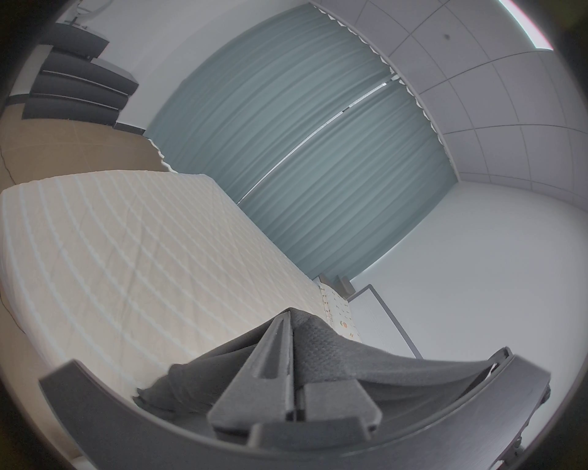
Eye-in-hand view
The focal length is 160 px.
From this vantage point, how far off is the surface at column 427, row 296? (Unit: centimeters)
109.3 cm.
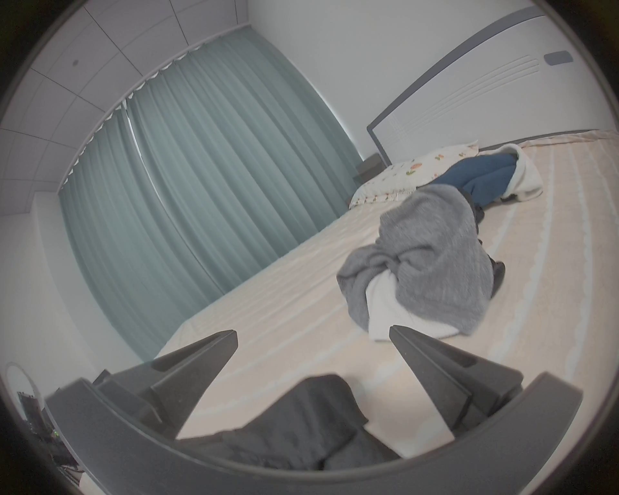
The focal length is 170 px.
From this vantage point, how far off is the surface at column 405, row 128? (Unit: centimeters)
75.6 cm.
